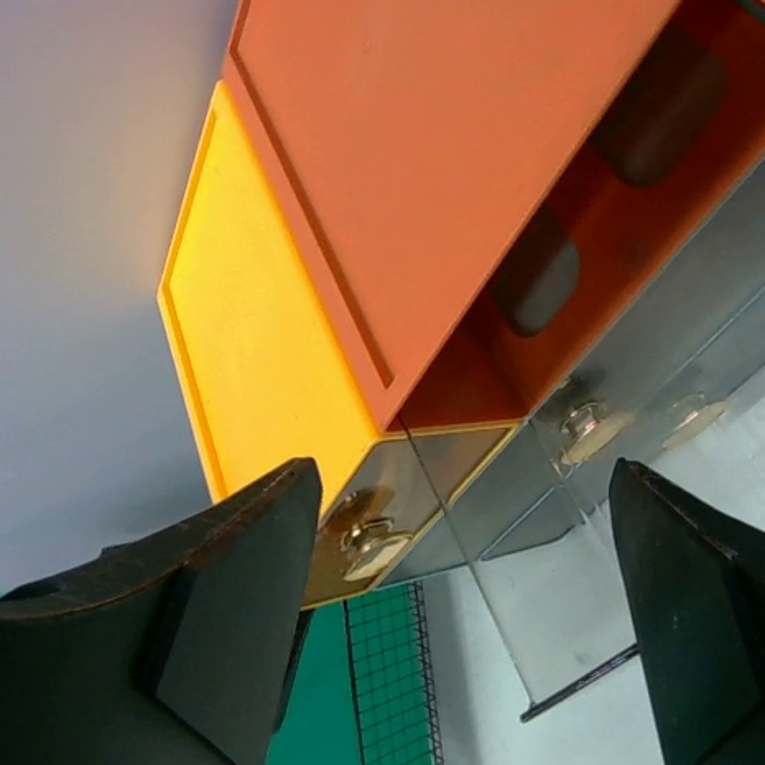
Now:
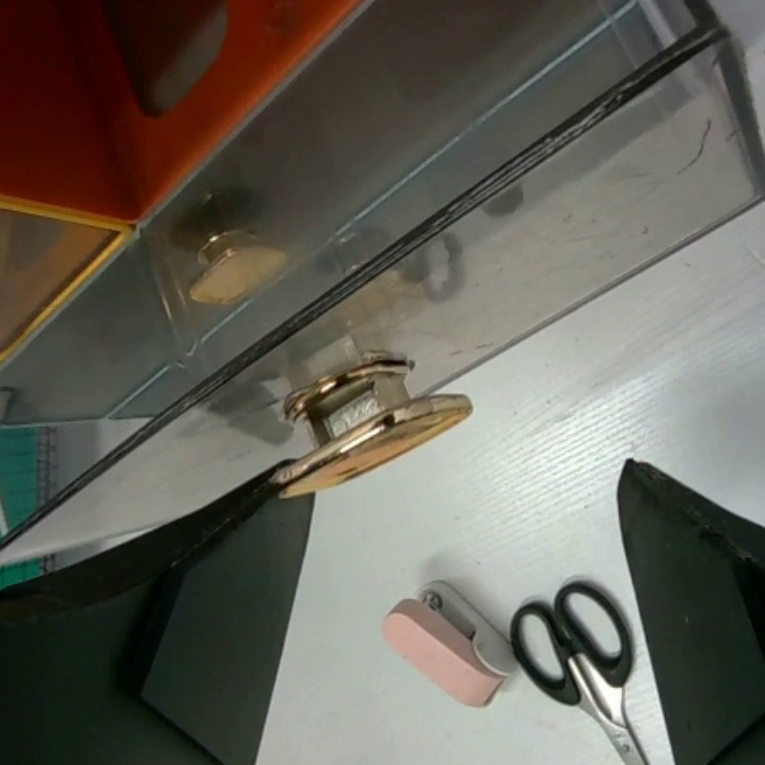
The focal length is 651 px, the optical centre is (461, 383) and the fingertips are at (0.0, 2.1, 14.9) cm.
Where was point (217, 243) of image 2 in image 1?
[577, 417]
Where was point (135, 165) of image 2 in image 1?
[516, 374]
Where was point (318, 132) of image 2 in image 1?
[656, 317]
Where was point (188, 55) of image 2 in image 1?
[545, 286]
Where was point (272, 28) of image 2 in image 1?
[623, 265]
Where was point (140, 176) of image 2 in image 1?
[522, 382]
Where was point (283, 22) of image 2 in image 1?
[633, 260]
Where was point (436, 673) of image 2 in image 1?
out of view
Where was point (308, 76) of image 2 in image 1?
[654, 287]
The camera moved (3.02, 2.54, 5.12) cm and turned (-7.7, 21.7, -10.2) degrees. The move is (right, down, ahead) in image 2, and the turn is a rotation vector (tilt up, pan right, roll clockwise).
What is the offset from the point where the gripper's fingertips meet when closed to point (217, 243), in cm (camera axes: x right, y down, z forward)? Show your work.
In image 1: (577, 417)
Lens distortion: small
With the camera's turn undone = (577, 417) rotated by (7.7, -21.7, 10.2) degrees = (328, 327)
Shift in x = 328 - 217 = 111 px
Pixels from centre = 328 - 461 = -133 px
Depth = (focal length * move right - pixels from centre * move ahead) / shift = (651 * 3.02 - (-133) * 5.12) / 111 = (1966.02 - (-680.96)) / 111 = 2646.98 / 111 = 23.8 cm
Right of the camera = (x - centre x) * depth / focal length = (217 - 461) * 23.8 / 651 = -8.9 cm
Down from the camera = (y - centre y) * depth / focal length = (243 - 383) * 23.8 / 651 = -5.1 cm
Offset = (right, down, depth) - fingertips = (-8.9, -5.1, 23.8) - (0.0, 2.1, 14.9) = (-8.9, -7.2, 8.9) cm
Would closing now pinch that exact spot? no
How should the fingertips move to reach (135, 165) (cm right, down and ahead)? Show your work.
In image 1: (516, 374)
Lens distortion: small
With the camera's turn undone = (516, 374) rotated by (7.7, -21.7, 10.2) degrees = (273, 271)
Shift in x = 273 - 135 = 138 px
Pixels from centre = 273 - 461 = -188 px
Depth = (focal length * move right - pixels from centre * move ahead) / shift = (651 * 3.02 - (-188) * 5.12) / 138 = (1966.02 - (-962.56)) / 138 = 2928.58 / 138 = 21.2 cm
Right of the camera = (x - centre x) * depth / focal length = (135 - 461) * 21.2 / 651 = -10.6 cm
Down from the camera = (y - centre y) * depth / focal length = (165 - 383) * 21.2 / 651 = -7.1 cm
Offset = (right, down, depth) - fingertips = (-10.6, -7.1, 21.2) - (0.0, 2.1, 14.9) = (-10.6, -9.2, 6.3) cm
Would closing now pinch that exact spot? no
